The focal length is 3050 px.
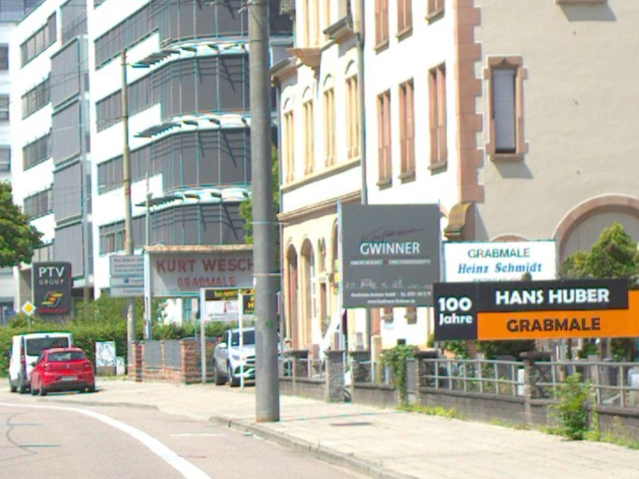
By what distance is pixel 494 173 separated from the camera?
6555 centimetres

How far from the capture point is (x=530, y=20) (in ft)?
216

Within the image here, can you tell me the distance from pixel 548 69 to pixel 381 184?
1391cm

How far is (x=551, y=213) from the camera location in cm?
6565

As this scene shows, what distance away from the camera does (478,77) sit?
6634cm

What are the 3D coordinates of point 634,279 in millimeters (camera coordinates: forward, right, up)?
(52990, 5416, -690)

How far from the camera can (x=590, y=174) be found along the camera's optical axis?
65.8m

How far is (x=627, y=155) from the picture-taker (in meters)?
66.0

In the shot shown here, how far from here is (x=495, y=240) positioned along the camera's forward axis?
2171 inches

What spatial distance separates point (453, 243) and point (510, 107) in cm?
312

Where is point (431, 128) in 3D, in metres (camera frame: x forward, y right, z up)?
(72.59, 2.64, 2.61)

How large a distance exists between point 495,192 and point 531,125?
5.47 ft

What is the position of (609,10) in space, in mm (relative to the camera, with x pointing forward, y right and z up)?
(65957, 6175, 4865)

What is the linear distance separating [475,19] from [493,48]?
1086 millimetres

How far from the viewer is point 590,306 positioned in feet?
172

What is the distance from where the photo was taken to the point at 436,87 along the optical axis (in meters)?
71.6
